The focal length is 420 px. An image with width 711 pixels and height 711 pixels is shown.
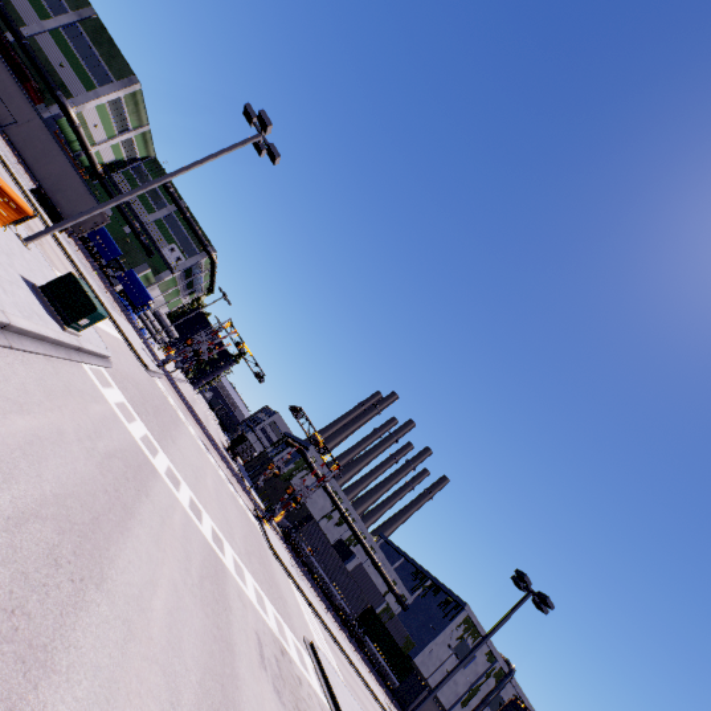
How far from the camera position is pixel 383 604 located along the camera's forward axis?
58583mm

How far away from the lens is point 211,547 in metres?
13.3

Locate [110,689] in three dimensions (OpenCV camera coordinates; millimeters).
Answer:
(-2709, 3683, 4456)

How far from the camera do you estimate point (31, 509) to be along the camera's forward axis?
524 centimetres

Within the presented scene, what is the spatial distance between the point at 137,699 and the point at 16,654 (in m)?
1.88

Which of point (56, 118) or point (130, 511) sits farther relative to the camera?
point (56, 118)

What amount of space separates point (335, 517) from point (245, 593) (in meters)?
54.7

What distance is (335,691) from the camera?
15.9 meters

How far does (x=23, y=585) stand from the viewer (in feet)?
13.8

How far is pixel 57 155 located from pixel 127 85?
22.7 meters

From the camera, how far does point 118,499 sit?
8.32 meters

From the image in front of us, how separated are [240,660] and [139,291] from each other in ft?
146

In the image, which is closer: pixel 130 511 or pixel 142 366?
pixel 130 511

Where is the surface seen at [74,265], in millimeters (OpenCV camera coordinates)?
(-18407, -5825, 27307)

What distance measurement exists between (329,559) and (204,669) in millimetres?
43816

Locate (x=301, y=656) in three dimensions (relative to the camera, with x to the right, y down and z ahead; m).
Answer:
(-2.12, 11.56, 15.79)

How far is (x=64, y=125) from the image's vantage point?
46981mm

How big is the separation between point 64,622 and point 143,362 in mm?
26568

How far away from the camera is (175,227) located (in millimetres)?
63263

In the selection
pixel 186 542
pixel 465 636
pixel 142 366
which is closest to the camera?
pixel 186 542

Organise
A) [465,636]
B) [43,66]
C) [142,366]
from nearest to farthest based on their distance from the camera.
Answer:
1. [142,366]
2. [43,66]
3. [465,636]

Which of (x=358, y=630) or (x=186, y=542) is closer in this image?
(x=186, y=542)

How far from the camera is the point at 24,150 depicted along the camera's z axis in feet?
99.2
